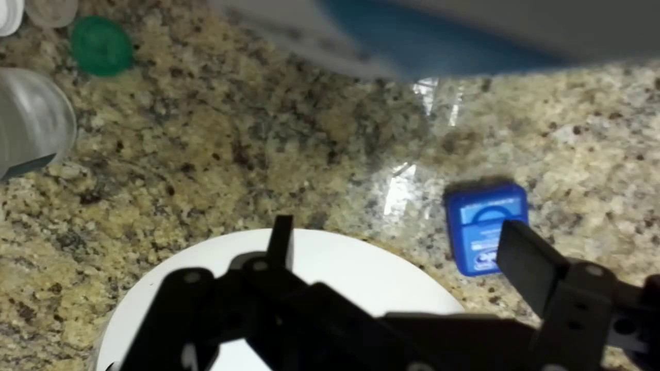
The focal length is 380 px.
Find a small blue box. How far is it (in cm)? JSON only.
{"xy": [480, 207], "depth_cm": 20.2}
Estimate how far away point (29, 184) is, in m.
0.245
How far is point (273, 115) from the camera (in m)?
0.215
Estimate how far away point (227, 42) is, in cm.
20.5
